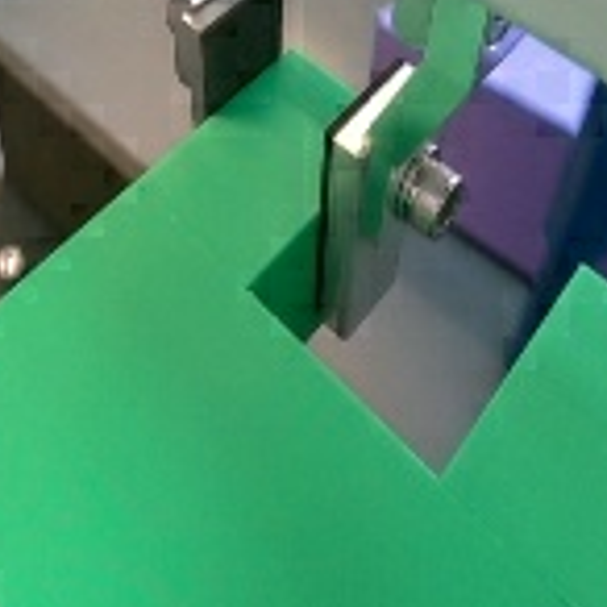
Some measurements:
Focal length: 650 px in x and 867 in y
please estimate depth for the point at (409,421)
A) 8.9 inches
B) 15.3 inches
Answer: A) 8.9 inches
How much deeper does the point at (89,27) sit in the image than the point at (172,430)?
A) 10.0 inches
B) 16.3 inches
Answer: A) 10.0 inches
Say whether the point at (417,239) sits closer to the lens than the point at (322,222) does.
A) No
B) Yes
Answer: A) No
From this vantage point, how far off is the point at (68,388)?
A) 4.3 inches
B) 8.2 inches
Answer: A) 4.3 inches
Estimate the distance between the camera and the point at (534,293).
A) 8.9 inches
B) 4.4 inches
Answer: A) 8.9 inches
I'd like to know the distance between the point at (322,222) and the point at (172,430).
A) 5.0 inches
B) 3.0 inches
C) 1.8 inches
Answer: C) 1.8 inches
